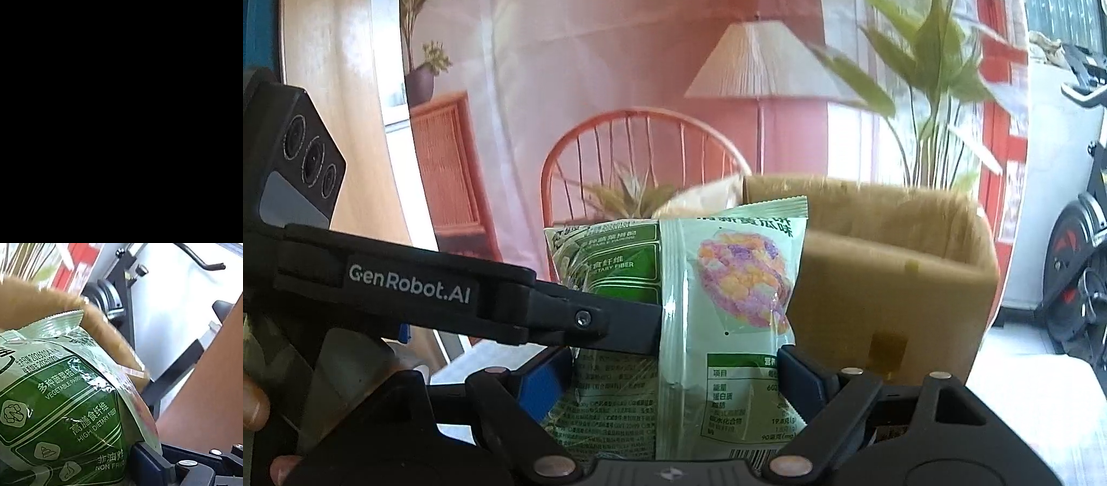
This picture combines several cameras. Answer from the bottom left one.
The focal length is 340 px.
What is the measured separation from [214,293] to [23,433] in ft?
4.62

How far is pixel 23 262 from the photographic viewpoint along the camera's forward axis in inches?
25.24

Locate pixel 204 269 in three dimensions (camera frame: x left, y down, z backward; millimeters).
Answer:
(-373, -409, -1417)

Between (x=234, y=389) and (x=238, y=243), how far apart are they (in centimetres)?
113.2

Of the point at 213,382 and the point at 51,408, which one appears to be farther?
the point at 213,382

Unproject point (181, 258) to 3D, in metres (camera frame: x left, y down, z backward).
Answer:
(-0.300, -0.501, -1.565)

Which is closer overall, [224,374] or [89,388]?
[89,388]

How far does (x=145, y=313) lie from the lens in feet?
5.57

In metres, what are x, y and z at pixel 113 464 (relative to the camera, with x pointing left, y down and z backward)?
(0.002, 0.037, -0.124)

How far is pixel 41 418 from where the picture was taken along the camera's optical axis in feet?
0.37

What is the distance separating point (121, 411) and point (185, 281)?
150.3 cm

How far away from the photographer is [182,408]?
752mm

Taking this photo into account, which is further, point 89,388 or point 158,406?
point 158,406

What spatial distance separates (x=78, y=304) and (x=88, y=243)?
31.8cm

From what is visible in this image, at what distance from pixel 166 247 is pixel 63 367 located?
1.64 metres

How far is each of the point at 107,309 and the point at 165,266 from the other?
0.40 meters

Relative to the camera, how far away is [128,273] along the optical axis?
1456 millimetres

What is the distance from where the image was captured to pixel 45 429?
0.11 m

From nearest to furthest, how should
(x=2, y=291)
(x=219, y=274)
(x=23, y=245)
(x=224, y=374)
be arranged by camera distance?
(x=2, y=291), (x=23, y=245), (x=224, y=374), (x=219, y=274)

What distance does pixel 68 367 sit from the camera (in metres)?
0.12

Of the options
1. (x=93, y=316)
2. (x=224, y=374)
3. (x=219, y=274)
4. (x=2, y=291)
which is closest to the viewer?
(x=2, y=291)

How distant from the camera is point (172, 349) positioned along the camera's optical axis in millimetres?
1549

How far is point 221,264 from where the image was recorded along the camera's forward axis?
1.33 meters
